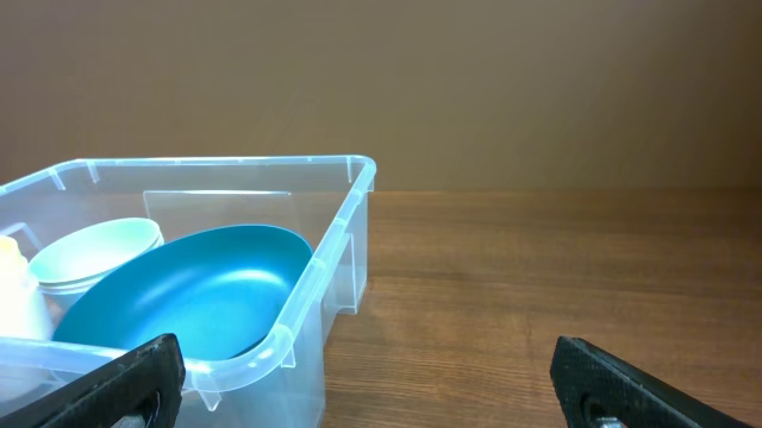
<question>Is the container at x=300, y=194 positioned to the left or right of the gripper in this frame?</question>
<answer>Should be left.</answer>
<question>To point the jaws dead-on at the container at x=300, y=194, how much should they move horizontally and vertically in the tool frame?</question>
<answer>Shift 8.4 cm left and 8.2 cm down.</answer>
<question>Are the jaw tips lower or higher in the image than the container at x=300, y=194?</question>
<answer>The jaw tips are lower in the image.</answer>
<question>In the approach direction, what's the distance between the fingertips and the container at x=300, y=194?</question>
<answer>30.9 cm from the fingertips.</answer>
